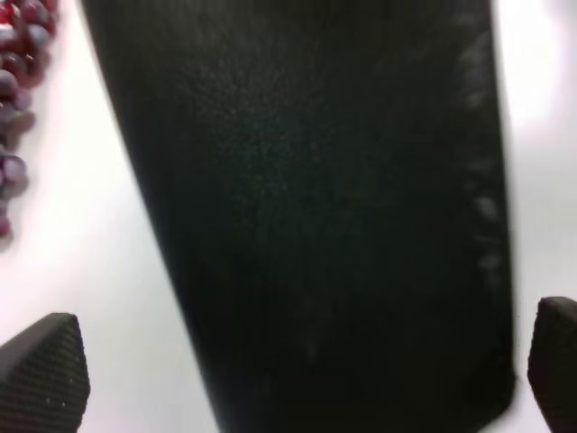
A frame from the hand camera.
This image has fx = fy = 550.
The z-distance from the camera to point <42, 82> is 17.4 inches.
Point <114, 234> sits 15.7 inches from the camera.
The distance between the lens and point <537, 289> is 13.6 inches.
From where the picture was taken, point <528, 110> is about 14.7 inches away.
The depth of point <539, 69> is 15.0 inches.
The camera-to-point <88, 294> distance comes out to 15.4 inches.
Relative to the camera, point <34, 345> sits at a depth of 3.9 inches.
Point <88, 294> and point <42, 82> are 7.0 inches apart.
